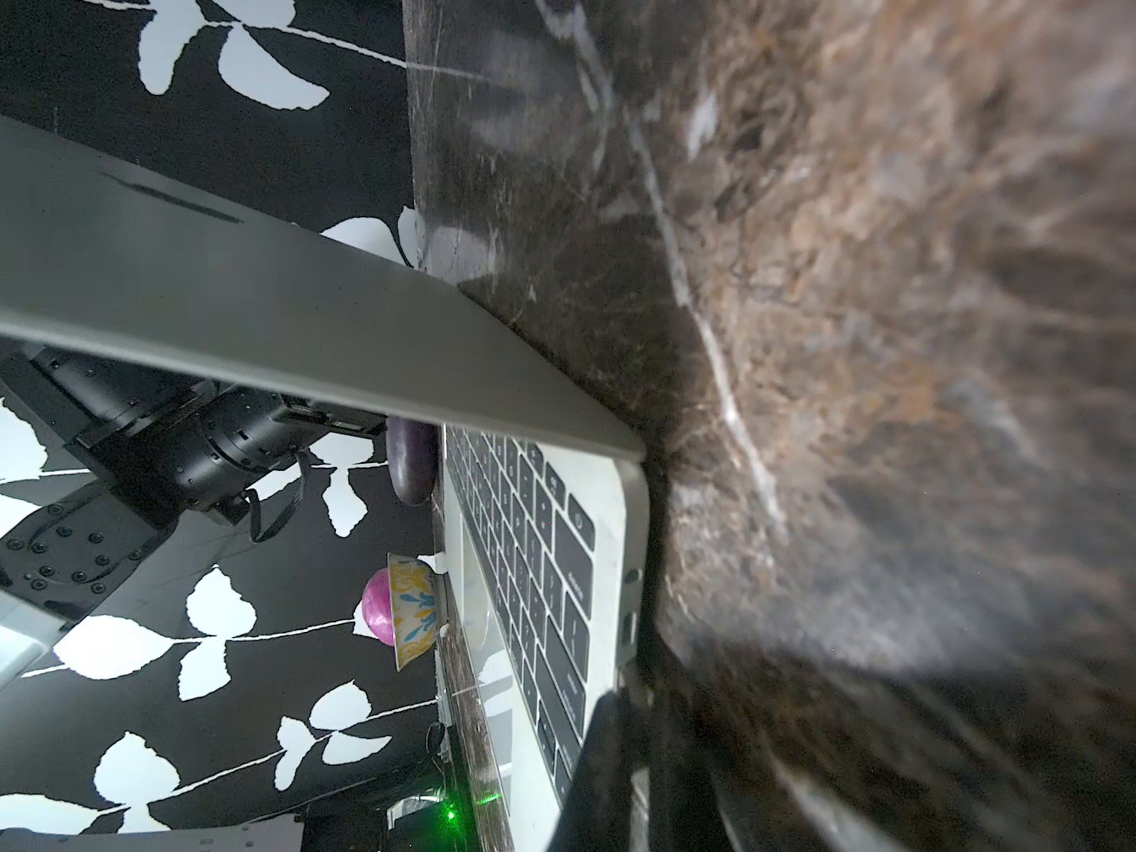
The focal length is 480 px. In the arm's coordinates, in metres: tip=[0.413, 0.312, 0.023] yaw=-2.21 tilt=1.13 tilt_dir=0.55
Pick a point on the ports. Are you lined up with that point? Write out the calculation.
Ports: pixel (627, 627)
Where the gripper would land if lowered straight down: (677, 697)
Offset right in the picture ≈ -0.008 m
Offset up in the picture ≈ 0.011 m
Picture right, in the arm's axes = (cos(yaw), sin(yaw)) = (cos(-2.21), sin(-2.21)) = (-0.597, -0.803)
Picture up, in the arm's axes = (-sin(yaw), cos(yaw)) = (0.803, -0.597)
Move = offset right × picture right + offset up × picture up = -0.008 × (-0.597, -0.803) + 0.011 × (0.803, -0.597) = (0.014, 0.000) m
New position = tip + move = (0.413, 0.312) + (0.014, 0.000) = (0.427, 0.312) m
Length of the move = √(0.014² + 0.000²) = 0.014 m
Lined up (within 0.02 m)? 0.014 < 0.02, so yes
